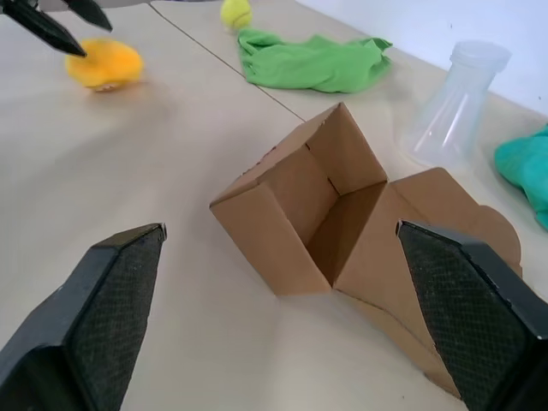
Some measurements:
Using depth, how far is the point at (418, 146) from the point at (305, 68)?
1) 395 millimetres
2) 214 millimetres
2

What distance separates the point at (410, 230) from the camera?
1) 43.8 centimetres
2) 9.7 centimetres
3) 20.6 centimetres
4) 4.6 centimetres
2

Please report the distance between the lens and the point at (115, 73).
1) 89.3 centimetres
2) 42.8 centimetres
2

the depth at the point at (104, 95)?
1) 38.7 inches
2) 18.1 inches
2

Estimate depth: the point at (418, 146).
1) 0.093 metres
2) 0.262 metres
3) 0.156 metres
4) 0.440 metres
4

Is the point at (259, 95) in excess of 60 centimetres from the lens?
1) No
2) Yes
1

